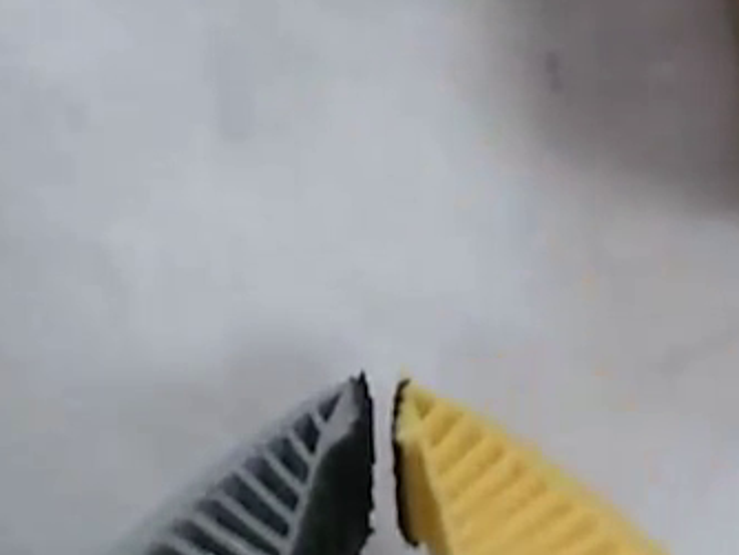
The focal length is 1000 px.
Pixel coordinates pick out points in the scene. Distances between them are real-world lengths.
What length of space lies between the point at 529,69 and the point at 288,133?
0.142 feet

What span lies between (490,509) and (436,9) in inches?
3.83

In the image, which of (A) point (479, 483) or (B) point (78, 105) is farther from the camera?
(B) point (78, 105)

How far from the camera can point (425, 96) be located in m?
0.172

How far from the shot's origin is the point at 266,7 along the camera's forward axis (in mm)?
179

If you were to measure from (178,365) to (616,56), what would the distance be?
3.59 inches

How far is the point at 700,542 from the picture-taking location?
0.157m

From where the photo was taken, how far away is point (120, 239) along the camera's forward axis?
176mm

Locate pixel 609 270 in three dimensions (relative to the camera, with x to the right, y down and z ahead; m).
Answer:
(0.040, -0.001, 0.163)

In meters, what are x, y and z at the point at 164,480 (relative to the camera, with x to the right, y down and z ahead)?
(-0.033, 0.033, 0.169)

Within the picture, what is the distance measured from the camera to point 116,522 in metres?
0.169

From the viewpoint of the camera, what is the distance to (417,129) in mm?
171

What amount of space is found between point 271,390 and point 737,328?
7.7 cm

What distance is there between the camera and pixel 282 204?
173 millimetres

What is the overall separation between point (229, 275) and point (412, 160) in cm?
3.7

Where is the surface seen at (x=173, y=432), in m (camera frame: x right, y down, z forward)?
(-0.032, 0.025, 0.170)

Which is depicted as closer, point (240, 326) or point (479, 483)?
point (479, 483)

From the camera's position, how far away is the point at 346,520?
0.382 feet

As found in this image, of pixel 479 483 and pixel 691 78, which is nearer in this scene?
pixel 479 483

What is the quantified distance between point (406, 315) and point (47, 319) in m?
0.062

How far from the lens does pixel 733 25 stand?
0.166 meters
